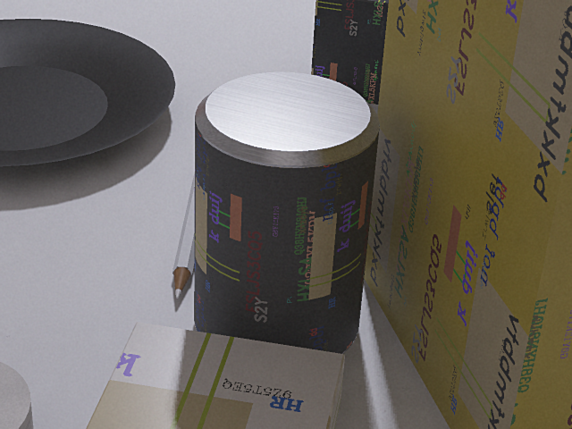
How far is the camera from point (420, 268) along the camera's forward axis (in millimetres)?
490

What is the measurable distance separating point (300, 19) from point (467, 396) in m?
0.414

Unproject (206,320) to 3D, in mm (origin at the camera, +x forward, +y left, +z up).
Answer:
(503, 34, -45)

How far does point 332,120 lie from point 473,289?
0.086 m

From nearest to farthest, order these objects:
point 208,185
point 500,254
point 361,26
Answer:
point 500,254, point 208,185, point 361,26

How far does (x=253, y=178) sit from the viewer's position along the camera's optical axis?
448 millimetres

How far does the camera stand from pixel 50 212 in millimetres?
599

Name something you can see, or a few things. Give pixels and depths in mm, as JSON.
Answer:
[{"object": "can", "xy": [282, 209], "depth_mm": 453}]

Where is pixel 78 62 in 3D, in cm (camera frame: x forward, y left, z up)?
(72.6, 12.8, 9.4)

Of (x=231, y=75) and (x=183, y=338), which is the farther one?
(x=231, y=75)

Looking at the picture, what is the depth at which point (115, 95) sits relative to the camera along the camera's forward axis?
0.694 metres

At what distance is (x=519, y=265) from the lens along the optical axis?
1.315 ft

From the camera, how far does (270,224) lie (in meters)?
0.458

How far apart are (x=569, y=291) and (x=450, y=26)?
108 millimetres

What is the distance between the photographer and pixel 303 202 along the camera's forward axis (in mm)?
452

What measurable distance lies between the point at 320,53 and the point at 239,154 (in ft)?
0.886

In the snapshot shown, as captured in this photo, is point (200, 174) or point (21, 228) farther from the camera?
point (21, 228)

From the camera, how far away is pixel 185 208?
0.608 metres
